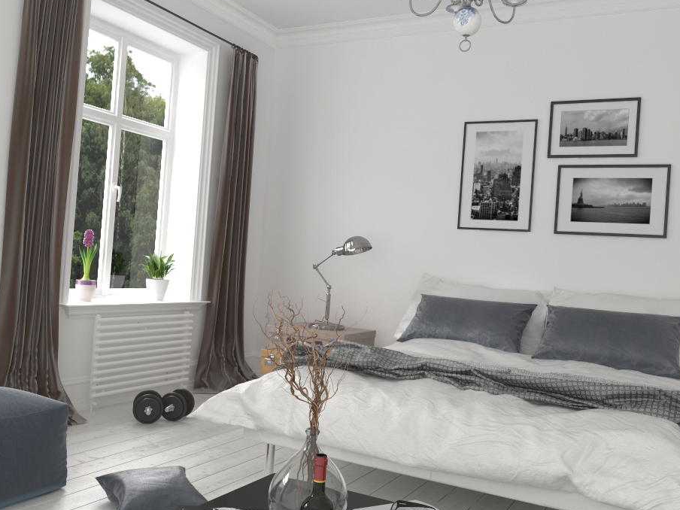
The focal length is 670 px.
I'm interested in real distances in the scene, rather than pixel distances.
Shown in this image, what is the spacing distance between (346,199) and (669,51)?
8.42 feet

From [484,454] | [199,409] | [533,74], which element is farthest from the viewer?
[533,74]

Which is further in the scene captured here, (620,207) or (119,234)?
(119,234)

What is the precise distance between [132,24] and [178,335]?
2.22 m

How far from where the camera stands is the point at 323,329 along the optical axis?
4.85m

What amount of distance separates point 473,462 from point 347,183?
3.34m

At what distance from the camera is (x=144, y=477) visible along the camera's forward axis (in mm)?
2731

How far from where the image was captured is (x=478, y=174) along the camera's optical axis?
495cm

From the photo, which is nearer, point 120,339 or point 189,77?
point 120,339

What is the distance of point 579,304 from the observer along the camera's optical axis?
14.1ft

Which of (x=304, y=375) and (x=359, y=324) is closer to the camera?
(x=304, y=375)

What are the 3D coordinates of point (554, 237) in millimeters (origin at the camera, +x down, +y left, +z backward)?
(-125, -1510, -4674)

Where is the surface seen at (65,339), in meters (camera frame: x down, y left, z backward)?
(0.52, 1.69, -4.15)

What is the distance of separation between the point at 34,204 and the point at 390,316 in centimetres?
267

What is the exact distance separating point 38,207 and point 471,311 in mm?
2717

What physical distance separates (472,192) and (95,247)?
2703 mm

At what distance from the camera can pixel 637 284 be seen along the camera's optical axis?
14.4 feet

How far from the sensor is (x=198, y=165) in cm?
518

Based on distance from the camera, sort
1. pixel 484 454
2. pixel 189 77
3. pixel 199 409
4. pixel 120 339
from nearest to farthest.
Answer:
pixel 484 454 → pixel 199 409 → pixel 120 339 → pixel 189 77

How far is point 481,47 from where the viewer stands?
197 inches

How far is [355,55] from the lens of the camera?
5.51 metres

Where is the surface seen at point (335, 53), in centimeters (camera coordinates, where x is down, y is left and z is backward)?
(-170, 3, -560)

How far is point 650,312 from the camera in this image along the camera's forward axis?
13.4ft
